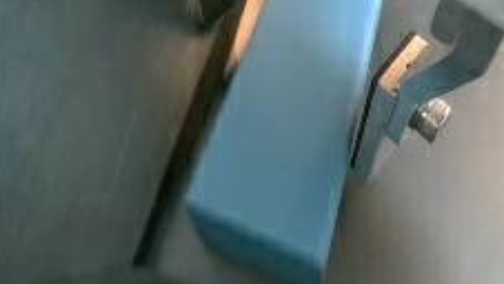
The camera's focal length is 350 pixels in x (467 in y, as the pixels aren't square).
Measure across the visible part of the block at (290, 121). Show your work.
Actual size ~ 4.7 cm
Edge pixels: (223, 106), (348, 135)
Apparent size = sqrt((348 - 223)**2 + (135 - 106)**2) = 128 px
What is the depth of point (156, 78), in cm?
15.0
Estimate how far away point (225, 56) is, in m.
0.182
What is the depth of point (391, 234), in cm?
13.8
